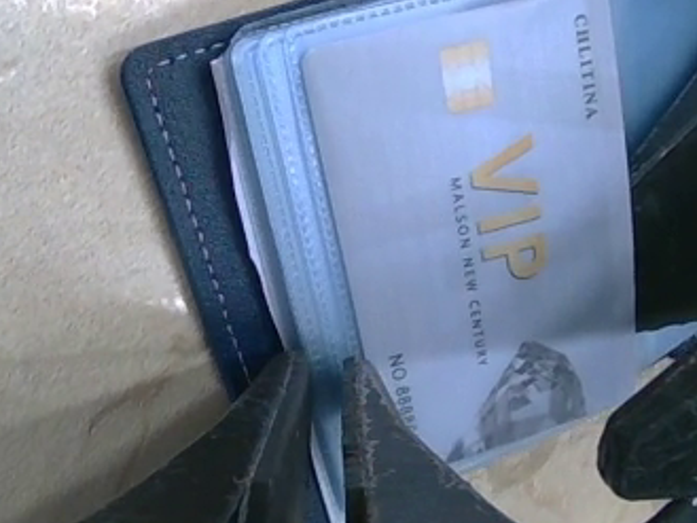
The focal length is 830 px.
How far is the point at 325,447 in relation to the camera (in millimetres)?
151

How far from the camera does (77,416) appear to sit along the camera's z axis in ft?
0.430

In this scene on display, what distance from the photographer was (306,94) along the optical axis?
0.132 metres

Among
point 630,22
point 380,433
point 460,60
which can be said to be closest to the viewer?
point 380,433

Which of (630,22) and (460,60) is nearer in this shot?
(460,60)

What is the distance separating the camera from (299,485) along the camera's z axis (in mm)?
139

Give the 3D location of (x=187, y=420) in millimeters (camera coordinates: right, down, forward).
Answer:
(-28, 27, 143)

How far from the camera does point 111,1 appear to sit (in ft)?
0.411

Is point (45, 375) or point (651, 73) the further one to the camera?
point (651, 73)

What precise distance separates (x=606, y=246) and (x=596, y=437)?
0.084 metres

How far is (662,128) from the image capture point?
6.00 inches

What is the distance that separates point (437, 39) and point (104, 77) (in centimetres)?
5.3

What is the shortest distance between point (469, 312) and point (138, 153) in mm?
64

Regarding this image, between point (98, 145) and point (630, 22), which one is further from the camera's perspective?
point (630, 22)

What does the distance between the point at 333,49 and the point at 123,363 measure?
61 millimetres

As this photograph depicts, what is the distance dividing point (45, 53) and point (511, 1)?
0.244 ft

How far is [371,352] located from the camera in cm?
14.9

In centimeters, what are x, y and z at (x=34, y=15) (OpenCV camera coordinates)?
(-4.5, -3.6, 11.9)

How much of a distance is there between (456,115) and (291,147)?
0.028 meters

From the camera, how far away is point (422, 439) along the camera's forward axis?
0.341 ft

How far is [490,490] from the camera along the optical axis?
8.8 centimetres

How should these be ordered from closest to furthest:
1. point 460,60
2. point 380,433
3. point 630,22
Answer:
point 380,433, point 460,60, point 630,22

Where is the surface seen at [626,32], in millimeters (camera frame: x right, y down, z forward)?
(54, -44, 158)
